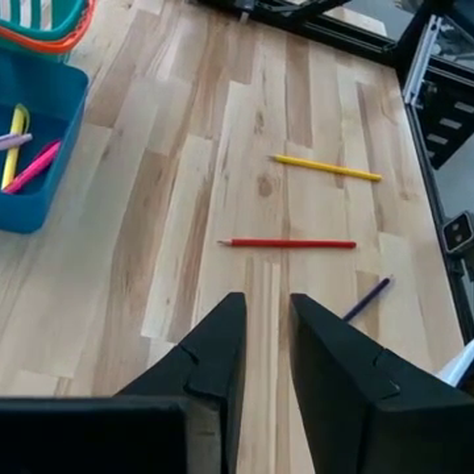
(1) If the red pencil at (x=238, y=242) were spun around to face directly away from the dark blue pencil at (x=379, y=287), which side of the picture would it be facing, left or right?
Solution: left
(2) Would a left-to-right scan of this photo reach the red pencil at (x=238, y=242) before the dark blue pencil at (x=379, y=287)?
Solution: yes
